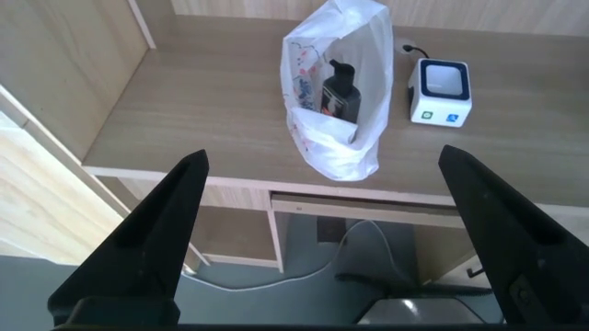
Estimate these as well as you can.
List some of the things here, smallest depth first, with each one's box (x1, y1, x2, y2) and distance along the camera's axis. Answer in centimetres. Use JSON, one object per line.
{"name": "black pump bottle", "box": [321, 60, 361, 123], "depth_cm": 48.5}
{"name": "white plastic bag", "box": [281, 0, 394, 181], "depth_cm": 62.3}

